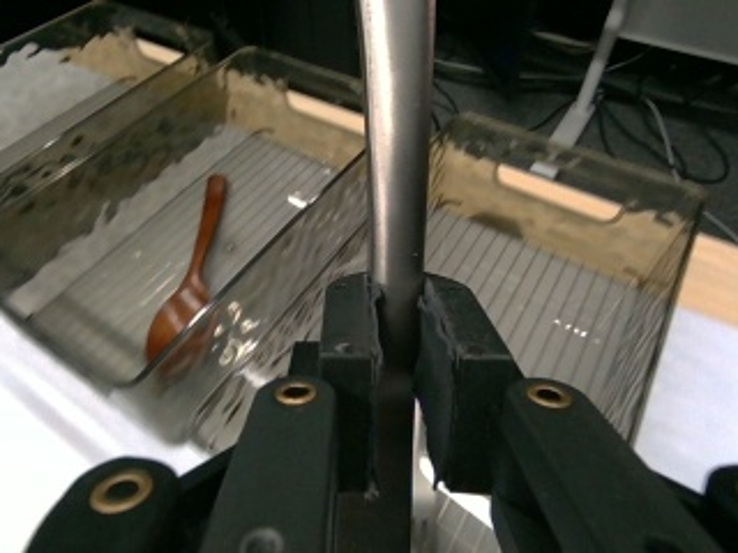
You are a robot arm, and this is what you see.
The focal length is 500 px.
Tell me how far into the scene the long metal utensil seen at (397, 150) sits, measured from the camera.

Roughly 8.3 centimeters

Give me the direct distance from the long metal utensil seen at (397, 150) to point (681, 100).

Roughly 191.6 centimeters

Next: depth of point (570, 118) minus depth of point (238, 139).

Roughly 110.6 centimeters

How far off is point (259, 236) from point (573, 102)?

Roughly 156.6 centimeters

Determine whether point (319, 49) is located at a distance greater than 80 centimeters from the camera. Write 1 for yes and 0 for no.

1

